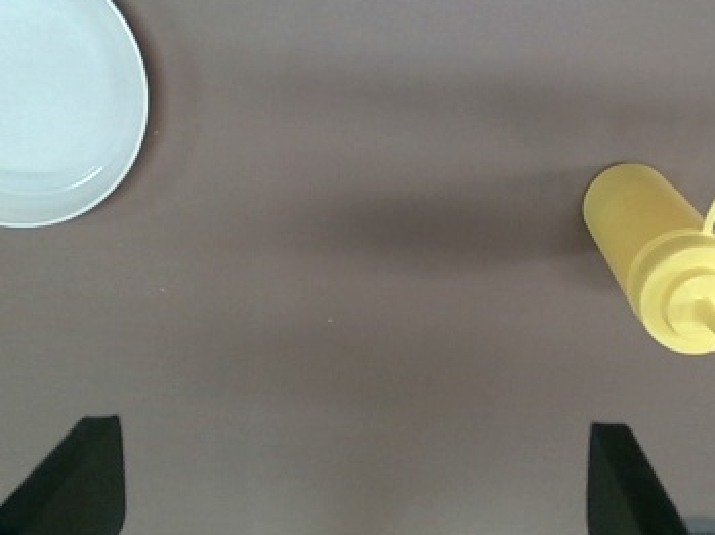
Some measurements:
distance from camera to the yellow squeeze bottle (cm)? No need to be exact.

32 centimetres.

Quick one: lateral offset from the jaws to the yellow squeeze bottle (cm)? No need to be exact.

Right by 12 centimetres.

